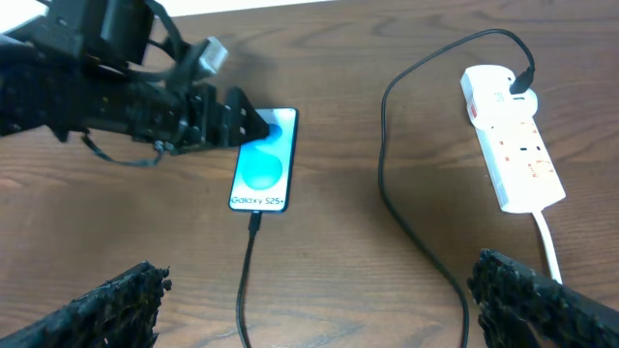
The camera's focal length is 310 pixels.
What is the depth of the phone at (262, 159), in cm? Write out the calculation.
Physical span ≈ 7.8 cm
Opposite edges: (238, 156), (292, 163)
Apparent span = √((292 − 238)² + (163 − 156)²) = 54 px
Depth = focal length × physical span / apparent span = 310 × 7.8 / 54 = 44.8 cm
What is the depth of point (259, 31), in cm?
56.0
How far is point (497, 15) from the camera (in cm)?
51.1
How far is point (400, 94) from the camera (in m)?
0.461
